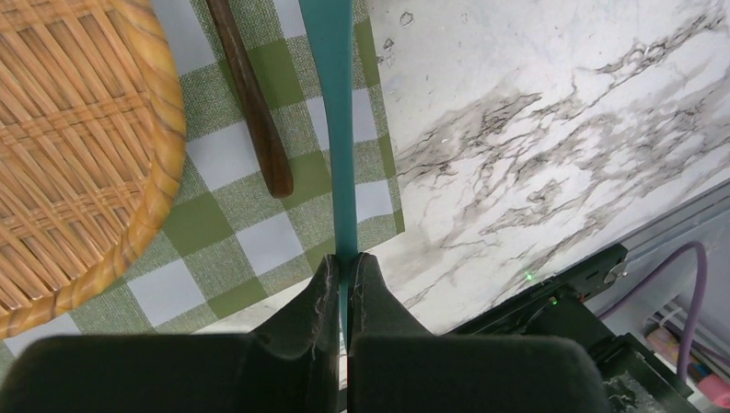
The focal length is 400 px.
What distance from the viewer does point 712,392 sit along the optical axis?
57.5 cm

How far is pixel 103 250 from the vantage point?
144 mm

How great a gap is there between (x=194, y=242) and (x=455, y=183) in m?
0.14

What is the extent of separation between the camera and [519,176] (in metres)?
0.26

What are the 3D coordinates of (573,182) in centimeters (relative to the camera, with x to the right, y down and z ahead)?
(15.3, -1.8, 29.0)

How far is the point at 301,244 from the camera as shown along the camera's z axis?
0.19 metres

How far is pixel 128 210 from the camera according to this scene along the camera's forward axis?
0.14 meters

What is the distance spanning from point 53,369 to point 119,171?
0.385ft

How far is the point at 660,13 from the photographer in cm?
22.1

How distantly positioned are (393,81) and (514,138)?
0.311 ft

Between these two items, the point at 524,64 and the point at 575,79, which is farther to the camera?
the point at 575,79

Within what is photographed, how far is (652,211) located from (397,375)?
17.58 inches

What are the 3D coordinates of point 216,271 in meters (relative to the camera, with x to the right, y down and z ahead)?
(-0.068, 0.030, 0.184)

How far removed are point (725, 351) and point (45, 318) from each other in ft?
2.54

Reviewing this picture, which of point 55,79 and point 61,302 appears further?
point 61,302

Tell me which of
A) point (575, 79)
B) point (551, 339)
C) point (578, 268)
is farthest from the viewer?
point (578, 268)

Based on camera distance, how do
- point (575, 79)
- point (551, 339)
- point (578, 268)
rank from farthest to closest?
point (578, 268) > point (575, 79) > point (551, 339)

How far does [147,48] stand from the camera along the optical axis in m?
0.11

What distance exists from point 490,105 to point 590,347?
25.3 cm

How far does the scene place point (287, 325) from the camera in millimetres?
81

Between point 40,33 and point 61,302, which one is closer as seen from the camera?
point 40,33

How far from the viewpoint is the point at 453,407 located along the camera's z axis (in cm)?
3.0

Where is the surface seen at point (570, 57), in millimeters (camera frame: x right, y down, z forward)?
(111, -80, 212)
